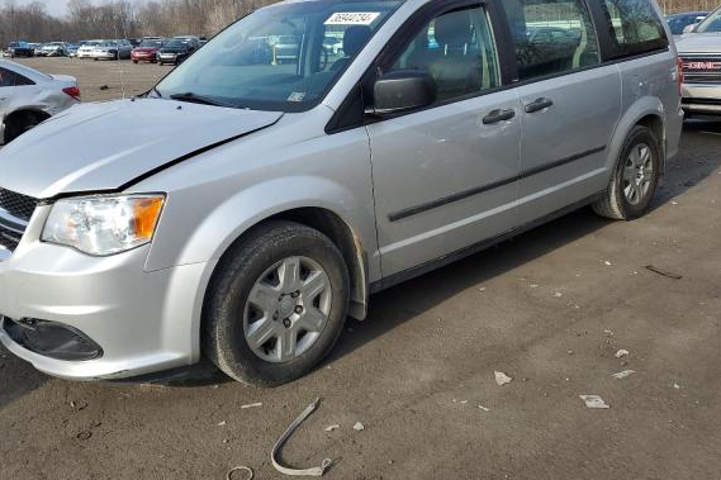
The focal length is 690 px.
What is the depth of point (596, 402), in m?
3.051
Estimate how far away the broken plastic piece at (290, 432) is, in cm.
275.6
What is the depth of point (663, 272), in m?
4.500
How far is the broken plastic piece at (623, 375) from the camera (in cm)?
327.5
